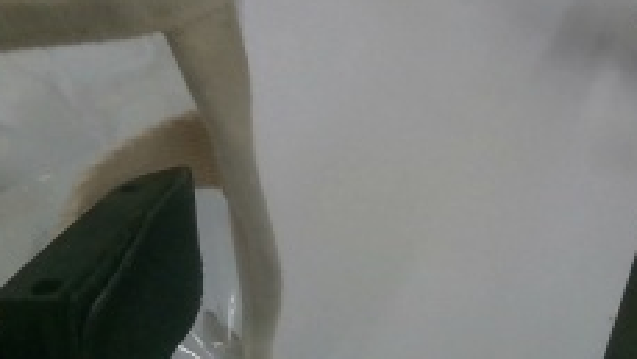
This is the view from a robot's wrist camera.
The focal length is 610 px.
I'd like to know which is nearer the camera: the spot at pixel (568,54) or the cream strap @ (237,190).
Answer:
The cream strap @ (237,190).
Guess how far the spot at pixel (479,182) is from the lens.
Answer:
36.0 cm.
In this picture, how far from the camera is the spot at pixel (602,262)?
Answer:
34.6 cm.
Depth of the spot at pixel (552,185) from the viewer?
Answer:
37.4 cm.
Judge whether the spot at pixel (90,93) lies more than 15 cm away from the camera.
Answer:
Yes.
